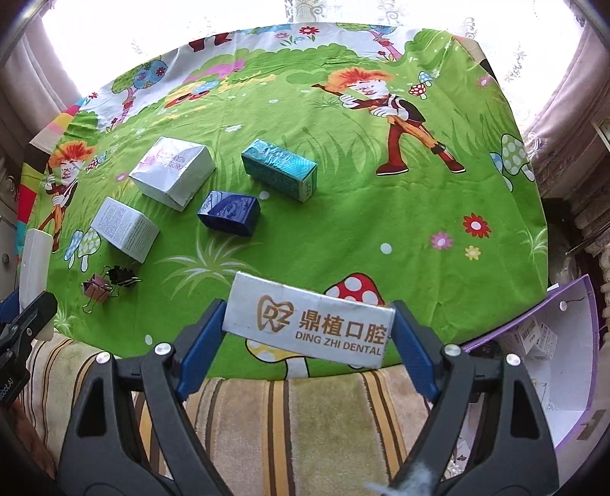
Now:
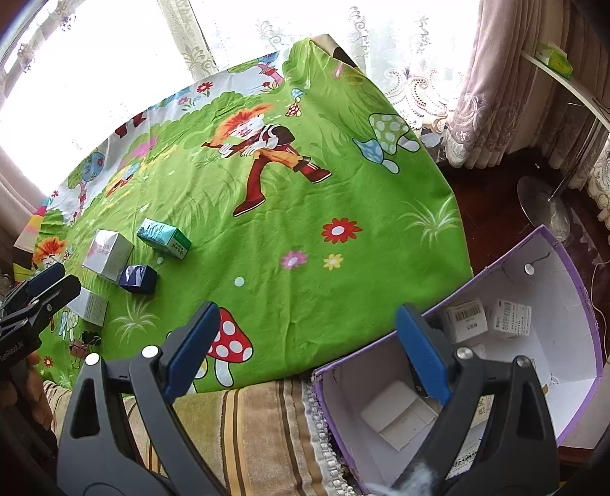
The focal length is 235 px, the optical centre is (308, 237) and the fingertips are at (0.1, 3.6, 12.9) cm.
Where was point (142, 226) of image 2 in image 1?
[253, 147]
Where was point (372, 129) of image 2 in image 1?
[500, 146]
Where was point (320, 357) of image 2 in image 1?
[456, 340]
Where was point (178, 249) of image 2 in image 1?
[308, 190]
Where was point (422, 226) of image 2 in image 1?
[529, 245]
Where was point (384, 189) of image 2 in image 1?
[508, 203]
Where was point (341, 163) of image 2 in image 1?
[473, 164]
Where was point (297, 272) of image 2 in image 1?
[445, 254]
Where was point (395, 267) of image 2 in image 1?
[511, 272]
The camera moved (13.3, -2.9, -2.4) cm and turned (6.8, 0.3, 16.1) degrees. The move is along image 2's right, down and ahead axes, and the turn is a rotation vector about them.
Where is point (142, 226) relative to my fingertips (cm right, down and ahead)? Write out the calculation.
In image 1: (253, 147)
Lens distortion: too large to triangulate
Depth ~ 23.5 cm
Right of the camera ~ -20.4 cm
Down from the camera ~ -1.3 cm
From the fingertips = (right, down, depth) - fingertips = (-20.4, -1.3, 23.5) - (0.1, 3.6, 12.9) = (-20.5, -4.9, 10.6) cm
Is that point where the fingertips would close? no
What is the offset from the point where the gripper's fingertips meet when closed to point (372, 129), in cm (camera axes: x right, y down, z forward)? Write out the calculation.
In image 1: (500, 146)
Lens distortion: too large to triangulate
Depth ~ 25.1 cm
Right of the camera ~ 7.6 cm
Down from the camera ~ -12.7 cm
From the fingertips = (right, down, depth) - fingertips = (7.6, -12.7, 25.1) - (0.1, 3.6, 12.9) = (7.5, -16.3, 12.2) cm
Is that point where the fingertips would close? no
